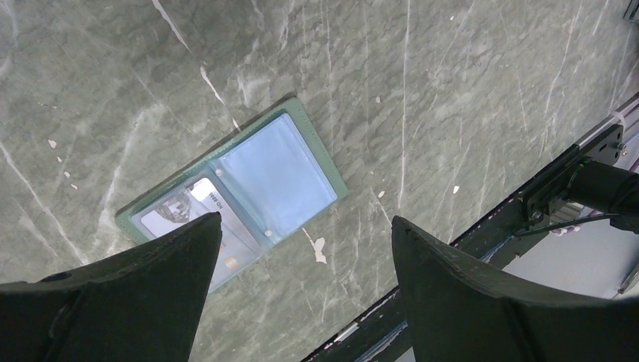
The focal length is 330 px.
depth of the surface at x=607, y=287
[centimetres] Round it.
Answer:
73
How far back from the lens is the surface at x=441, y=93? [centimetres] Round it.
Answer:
31
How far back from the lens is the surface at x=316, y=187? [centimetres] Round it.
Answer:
28
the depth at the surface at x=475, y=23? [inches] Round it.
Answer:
12
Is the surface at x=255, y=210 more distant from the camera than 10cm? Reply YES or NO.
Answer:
YES
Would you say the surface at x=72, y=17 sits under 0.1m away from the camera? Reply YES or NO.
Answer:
NO
